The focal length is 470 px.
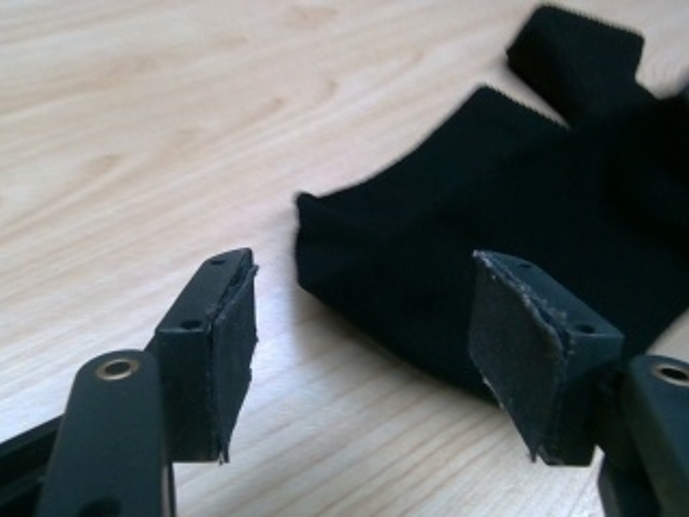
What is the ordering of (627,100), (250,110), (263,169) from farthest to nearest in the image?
(627,100), (250,110), (263,169)

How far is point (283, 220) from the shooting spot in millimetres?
191

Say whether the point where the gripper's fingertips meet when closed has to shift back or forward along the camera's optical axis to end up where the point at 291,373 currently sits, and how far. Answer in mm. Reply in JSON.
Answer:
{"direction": "forward", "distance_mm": 41}

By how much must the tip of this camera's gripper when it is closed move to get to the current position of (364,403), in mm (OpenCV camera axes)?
(3, 40, 38)

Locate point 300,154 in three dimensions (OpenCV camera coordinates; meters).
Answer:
(-0.021, -0.048, 0.216)

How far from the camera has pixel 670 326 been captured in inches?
7.33

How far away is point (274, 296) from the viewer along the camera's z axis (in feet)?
0.559

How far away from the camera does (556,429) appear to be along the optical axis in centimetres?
7.5

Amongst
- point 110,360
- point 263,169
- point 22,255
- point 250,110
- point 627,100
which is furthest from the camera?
point 627,100

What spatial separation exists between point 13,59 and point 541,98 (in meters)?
0.282

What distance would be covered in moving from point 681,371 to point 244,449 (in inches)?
4.45

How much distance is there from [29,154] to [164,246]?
80 mm

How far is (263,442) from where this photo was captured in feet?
0.461

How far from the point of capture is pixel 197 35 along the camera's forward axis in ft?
0.856

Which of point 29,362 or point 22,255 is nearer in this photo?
point 29,362

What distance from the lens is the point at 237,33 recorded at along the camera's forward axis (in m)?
0.267

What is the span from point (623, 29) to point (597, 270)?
198 mm

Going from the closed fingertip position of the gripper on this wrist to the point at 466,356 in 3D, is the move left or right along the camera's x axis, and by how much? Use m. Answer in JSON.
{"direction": "right", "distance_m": 0.037}

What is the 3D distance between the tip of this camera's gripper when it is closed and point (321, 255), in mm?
62

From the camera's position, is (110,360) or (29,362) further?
(29,362)

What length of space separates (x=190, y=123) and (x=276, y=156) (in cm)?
4.5

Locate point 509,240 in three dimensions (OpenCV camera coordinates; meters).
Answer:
(0.062, -0.007, 0.182)

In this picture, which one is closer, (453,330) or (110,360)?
(110,360)

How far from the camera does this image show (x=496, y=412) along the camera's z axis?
0.156m

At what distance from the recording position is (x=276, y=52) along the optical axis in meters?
0.261

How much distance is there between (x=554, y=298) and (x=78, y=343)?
143 mm

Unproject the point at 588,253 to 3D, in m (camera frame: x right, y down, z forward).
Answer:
(0.092, -0.002, 0.181)
